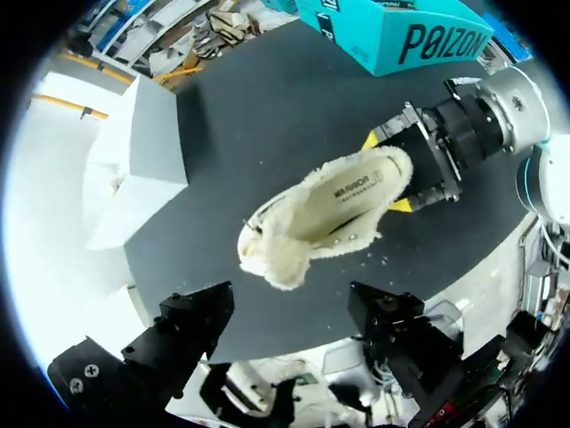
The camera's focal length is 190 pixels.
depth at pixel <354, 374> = 66.3 centimetres.
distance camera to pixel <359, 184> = 23.8 centimetres.
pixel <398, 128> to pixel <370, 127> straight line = 6.5 centimetres.
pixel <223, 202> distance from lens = 31.2 centimetres.
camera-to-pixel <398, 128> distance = 19.3 centimetres.
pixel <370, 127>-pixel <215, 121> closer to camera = Pixel <370, 127>.
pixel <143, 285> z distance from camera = 38.8 centimetres.
